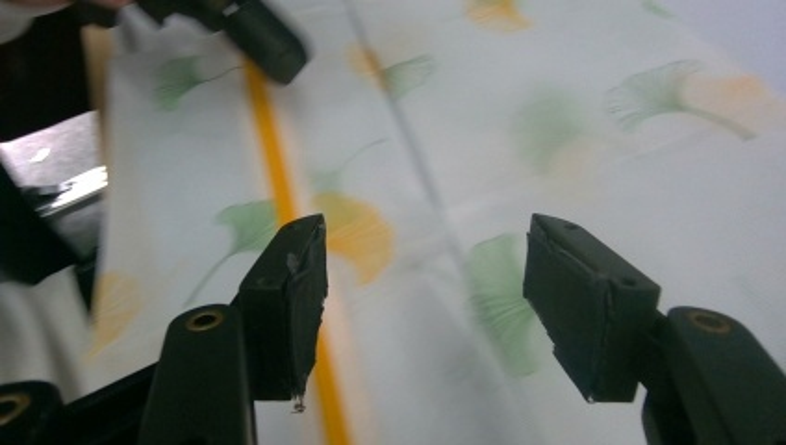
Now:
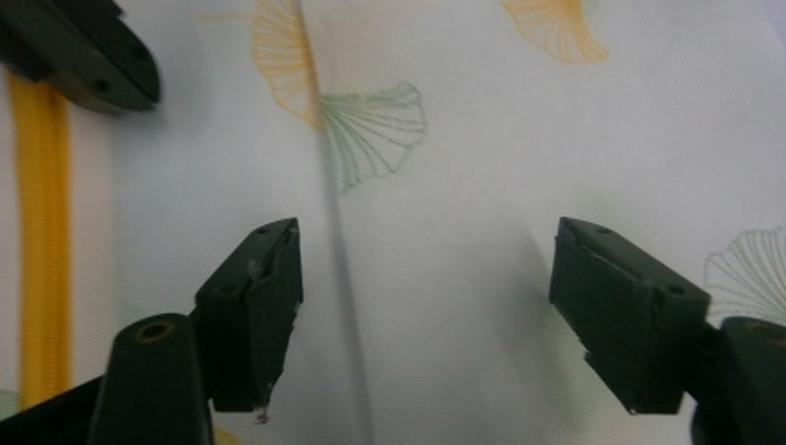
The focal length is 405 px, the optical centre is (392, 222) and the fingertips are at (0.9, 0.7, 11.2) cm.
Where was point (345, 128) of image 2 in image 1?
[398, 82]
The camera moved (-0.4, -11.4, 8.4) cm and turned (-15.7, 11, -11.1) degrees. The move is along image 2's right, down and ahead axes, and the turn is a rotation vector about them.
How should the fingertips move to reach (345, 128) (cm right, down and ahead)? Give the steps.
Same point in image 1: (398, 82)
Lens distortion: small
With the camera's turn undone = (398, 82) rotated by (15.7, -11, 11.1) degrees = (358, -64)
Shift in y = -64 - 128 = -192 px
Pixels from centre = -64 - 222 = -286 px
Depth = (focal length * move down - pixels from centre * move ahead) / shift = (405 * (-11.4) - (-286) * 8.4) / (-192) = (-4617 - (-2402.4)) / (-192) = -2214.6 / (-192) = 11.5 cm
Right of the camera = (x - centre x) * depth / focal length = (345 - 392) * 11.5 / 405 = -1.3 cm
Down from the camera = (y - centre y) * depth / focal length = (128 - 222) * 11.5 / 405 = -2.7 cm
Offset = (right, down, depth) - fingertips = (-1.3, -2.7, 11.5) - (0.9, 0.7, 11.2) = (-2.2, -3.4, 0.3) cm
Between the fingers? no
